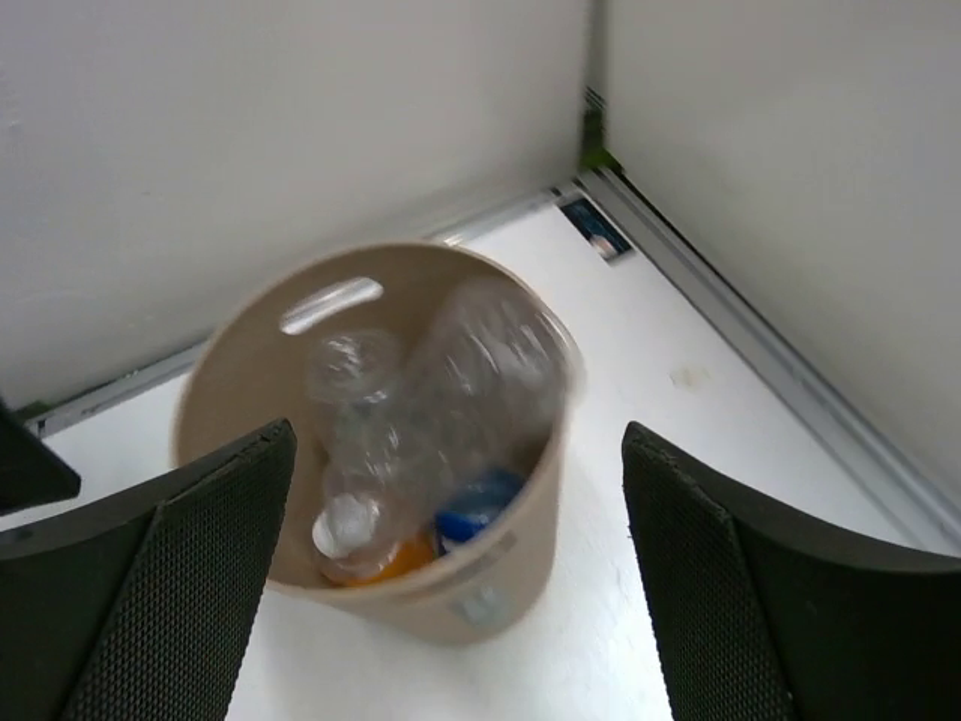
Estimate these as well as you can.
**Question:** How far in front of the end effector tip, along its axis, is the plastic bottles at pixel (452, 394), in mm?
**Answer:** 125 mm

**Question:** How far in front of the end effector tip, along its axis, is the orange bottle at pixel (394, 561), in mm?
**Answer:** 40 mm

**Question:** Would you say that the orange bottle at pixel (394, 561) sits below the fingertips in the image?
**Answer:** yes

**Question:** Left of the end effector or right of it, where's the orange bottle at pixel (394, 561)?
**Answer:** left

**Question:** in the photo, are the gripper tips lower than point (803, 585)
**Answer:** no

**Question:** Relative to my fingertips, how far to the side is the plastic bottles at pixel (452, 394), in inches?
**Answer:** left 0.4 in

